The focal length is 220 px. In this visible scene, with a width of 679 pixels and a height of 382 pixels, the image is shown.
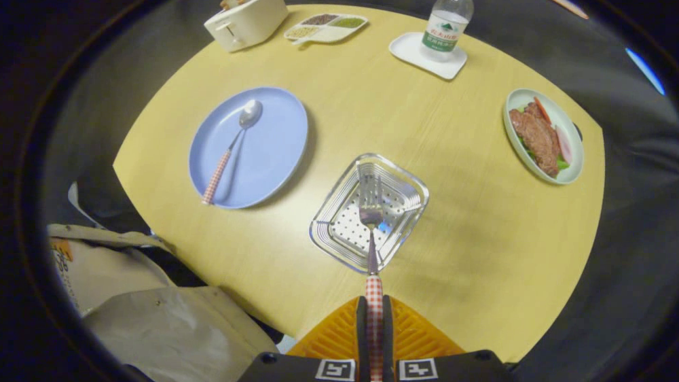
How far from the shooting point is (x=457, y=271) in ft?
0.822

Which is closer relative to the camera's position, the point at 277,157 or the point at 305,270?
the point at 305,270

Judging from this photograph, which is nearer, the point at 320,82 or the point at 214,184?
the point at 214,184

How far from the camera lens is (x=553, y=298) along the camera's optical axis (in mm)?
200

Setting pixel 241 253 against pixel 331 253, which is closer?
pixel 331 253

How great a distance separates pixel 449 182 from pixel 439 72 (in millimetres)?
232

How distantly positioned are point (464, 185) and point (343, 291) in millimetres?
239

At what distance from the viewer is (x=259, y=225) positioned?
31.1 cm

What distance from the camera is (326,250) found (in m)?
0.287

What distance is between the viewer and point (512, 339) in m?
0.202

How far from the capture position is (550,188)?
0.801ft

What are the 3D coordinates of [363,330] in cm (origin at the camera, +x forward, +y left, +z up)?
(9.0, -0.9, -8.0)

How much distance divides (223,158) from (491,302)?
0.467m

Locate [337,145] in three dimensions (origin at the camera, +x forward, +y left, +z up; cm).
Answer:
(31.3, 0.5, 7.4)

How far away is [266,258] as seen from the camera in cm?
30.0

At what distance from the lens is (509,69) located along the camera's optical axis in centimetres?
29.8

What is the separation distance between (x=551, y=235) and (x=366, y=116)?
37.3cm

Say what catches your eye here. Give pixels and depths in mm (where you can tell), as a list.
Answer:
- table (467, 245): 256 mm
- plate (270, 142): 322 mm
- bottle (447, 24)
- fork (372, 221)
- holder (405, 194): 280 mm
